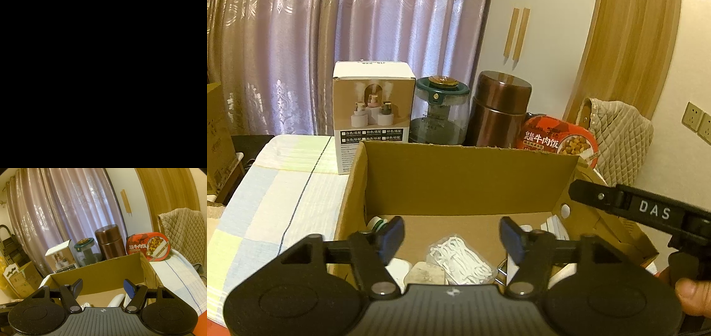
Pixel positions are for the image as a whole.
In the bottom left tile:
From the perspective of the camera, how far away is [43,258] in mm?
1461

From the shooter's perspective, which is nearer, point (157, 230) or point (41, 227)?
point (157, 230)

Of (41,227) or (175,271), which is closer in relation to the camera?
(175,271)

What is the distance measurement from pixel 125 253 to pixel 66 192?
121.8cm

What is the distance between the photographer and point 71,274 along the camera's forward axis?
31.2 cm

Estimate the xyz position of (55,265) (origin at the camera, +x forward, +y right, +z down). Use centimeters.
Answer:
(41.8, -22.8, 3.7)

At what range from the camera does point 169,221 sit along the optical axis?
0.381 metres

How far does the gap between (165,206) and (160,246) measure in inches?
10.06

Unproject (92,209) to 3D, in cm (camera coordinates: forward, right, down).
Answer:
(114.0, -14.4, -62.3)

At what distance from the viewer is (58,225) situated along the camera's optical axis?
1.173 meters

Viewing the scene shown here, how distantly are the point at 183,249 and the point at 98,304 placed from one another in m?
0.548

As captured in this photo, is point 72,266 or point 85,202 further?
point 85,202

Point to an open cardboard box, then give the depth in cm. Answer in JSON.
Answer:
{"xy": [98, 275], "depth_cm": 31.0}

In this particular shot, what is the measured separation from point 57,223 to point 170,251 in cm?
130.8

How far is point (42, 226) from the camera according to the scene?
1.218m

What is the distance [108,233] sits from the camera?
0.382 meters

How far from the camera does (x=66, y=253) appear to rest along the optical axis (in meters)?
0.408

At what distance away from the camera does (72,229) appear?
124.9cm
